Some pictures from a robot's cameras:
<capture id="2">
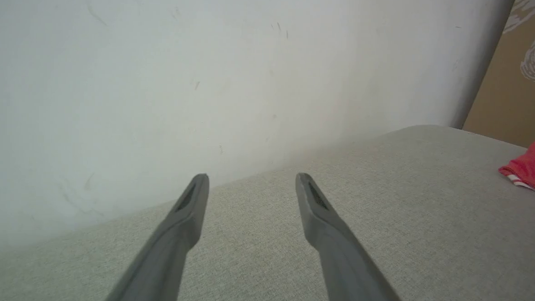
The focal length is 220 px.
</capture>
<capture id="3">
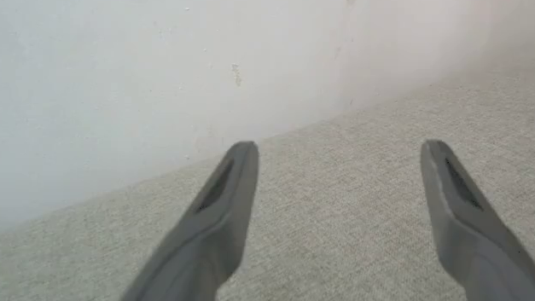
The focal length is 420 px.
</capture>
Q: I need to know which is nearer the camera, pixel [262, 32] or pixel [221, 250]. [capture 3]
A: pixel [221, 250]
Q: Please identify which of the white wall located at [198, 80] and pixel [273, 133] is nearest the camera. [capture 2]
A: the white wall located at [198, 80]
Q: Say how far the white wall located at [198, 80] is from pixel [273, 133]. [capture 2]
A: 19.2 cm
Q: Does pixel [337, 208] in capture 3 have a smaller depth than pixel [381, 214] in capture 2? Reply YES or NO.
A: YES
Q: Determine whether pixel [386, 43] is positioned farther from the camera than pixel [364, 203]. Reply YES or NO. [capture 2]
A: YES
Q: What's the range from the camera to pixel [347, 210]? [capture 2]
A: 26.2 cm
